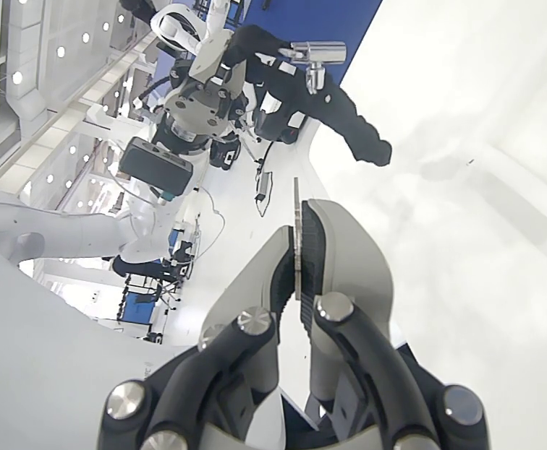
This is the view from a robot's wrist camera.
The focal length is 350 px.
[INFO] estimated depth of the spot at pixel (115, 84): 5.92 m
[INFO] the spot at pixel (495, 274) z-depth: 0.33 m
[INFO] the spot at pixel (106, 102) z distance from camera: 5.88 m
[INFO] the spot at pixel (115, 84) distance from the spot at pixel (56, 36): 1.07 m
